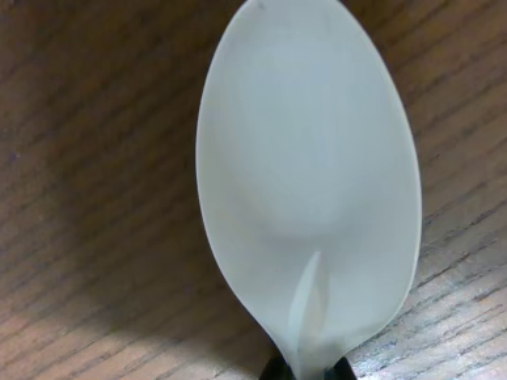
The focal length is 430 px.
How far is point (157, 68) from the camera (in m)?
0.071
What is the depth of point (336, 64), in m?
0.070
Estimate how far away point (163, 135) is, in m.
0.075
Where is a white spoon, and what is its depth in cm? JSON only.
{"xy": [307, 174], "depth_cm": 7.7}
